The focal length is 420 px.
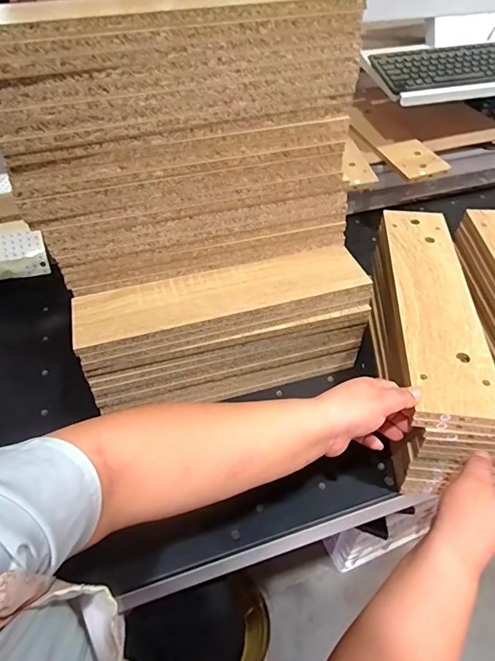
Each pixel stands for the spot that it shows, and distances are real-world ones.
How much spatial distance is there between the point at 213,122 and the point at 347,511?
469 mm

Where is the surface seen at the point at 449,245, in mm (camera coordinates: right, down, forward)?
(285, -121, 593)

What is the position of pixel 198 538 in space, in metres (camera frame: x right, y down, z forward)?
(-0.056, 0.234, 0.472)

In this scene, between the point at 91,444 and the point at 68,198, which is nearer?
the point at 91,444

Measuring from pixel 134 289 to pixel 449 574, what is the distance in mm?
444

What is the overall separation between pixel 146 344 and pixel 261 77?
1.023 ft

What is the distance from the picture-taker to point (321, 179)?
519mm

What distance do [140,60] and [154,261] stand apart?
0.217 meters

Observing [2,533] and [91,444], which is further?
[91,444]

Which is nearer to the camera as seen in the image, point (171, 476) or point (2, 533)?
point (2, 533)

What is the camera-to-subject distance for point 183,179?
0.470 m

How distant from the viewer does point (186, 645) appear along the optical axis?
1.617ft

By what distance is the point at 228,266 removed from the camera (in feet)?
1.861

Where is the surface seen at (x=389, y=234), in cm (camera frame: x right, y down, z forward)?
(20.9, -14.1, 61.8)

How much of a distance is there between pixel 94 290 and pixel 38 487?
12.20 inches

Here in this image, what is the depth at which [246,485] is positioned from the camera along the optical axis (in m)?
0.362

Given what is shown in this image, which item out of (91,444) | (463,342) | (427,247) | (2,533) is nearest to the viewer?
(2,533)

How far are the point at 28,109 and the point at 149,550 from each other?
0.460 metres

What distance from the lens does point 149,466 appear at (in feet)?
1.054

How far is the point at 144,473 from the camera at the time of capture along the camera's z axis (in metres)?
0.320

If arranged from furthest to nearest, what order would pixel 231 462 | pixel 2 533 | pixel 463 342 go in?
pixel 463 342
pixel 231 462
pixel 2 533

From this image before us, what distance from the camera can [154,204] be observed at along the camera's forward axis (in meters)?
0.479

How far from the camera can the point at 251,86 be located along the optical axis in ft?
1.407
